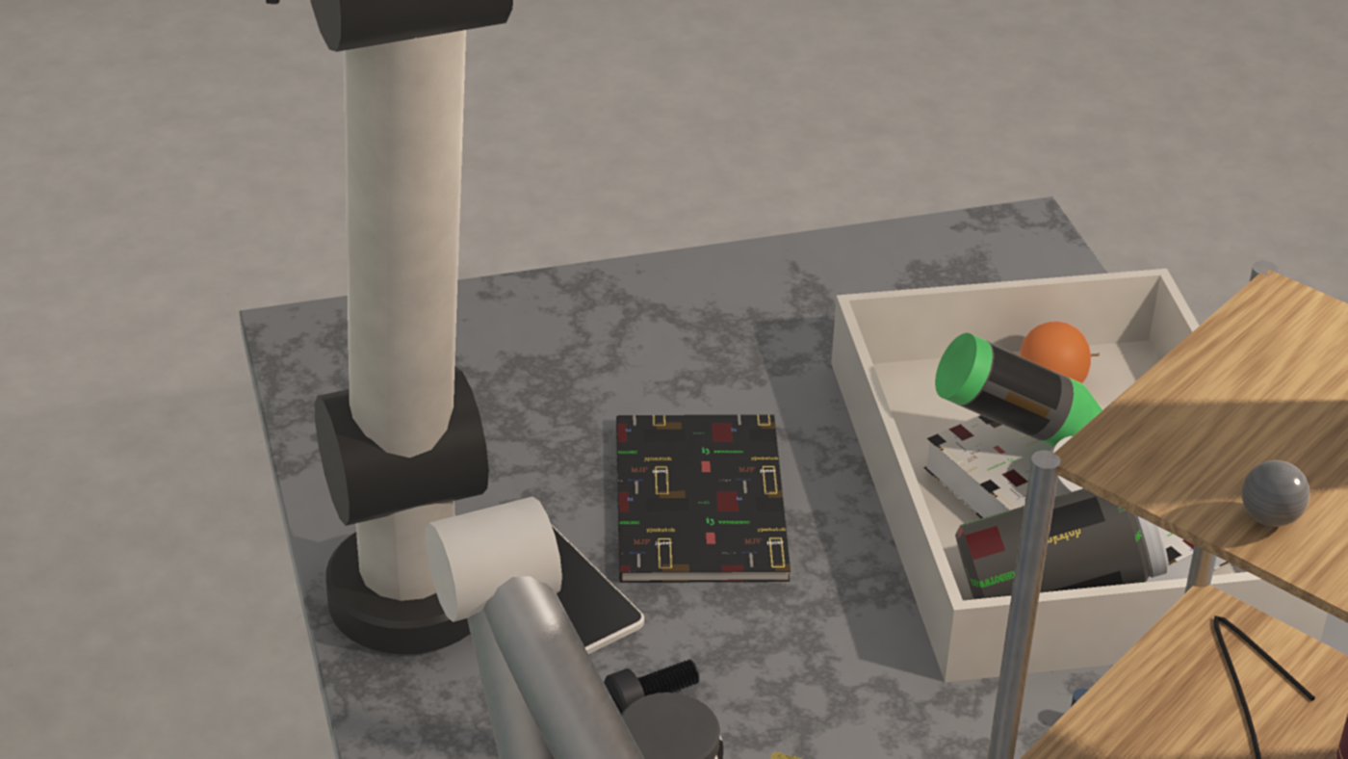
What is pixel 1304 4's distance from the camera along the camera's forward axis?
427.1cm

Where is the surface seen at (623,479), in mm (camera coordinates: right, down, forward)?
(-42, 82, 1966)

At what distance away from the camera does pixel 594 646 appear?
71.57 inches

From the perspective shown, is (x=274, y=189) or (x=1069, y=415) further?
(x=274, y=189)

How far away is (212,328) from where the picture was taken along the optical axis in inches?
135.34

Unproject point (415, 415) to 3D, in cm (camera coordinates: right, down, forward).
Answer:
(-18.3, 2.6, 168.8)

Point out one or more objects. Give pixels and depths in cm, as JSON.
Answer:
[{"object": "ball", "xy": [1275, 493], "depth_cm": 117.9}, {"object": "book", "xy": [700, 499], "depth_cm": 194.8}]

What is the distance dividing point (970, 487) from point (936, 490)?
3.9 cm

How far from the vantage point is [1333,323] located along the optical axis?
133.9cm

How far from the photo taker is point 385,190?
1.521 meters

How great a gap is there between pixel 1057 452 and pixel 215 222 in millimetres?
2588

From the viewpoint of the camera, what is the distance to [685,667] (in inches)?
69.79

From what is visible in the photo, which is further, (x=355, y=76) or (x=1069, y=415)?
(x=1069, y=415)

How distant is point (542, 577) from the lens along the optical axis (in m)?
1.416

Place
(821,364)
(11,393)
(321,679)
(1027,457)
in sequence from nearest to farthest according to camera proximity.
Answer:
(321,679) → (1027,457) → (821,364) → (11,393)

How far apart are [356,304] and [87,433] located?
5.674 feet

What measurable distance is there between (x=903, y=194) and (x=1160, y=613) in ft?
6.606

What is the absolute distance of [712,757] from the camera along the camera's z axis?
161.2cm
